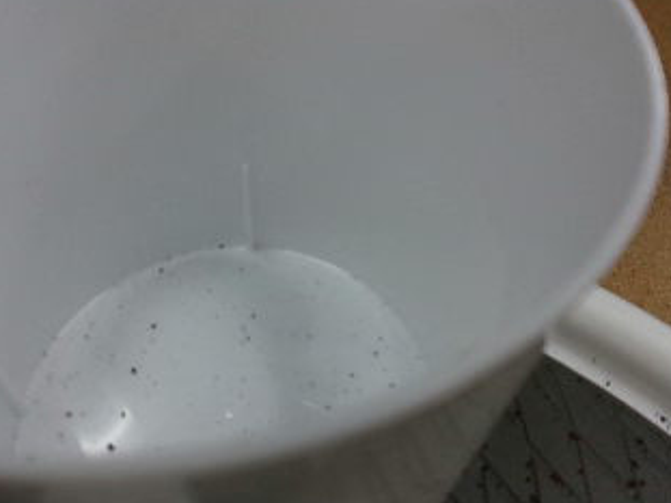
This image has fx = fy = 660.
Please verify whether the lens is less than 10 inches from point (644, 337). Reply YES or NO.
YES

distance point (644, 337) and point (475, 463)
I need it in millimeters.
43 millimeters

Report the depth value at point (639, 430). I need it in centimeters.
12.7 centimeters

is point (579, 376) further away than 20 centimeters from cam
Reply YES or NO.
NO

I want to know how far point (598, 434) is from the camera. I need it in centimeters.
12.5 centimeters

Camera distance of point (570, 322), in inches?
5.3 inches

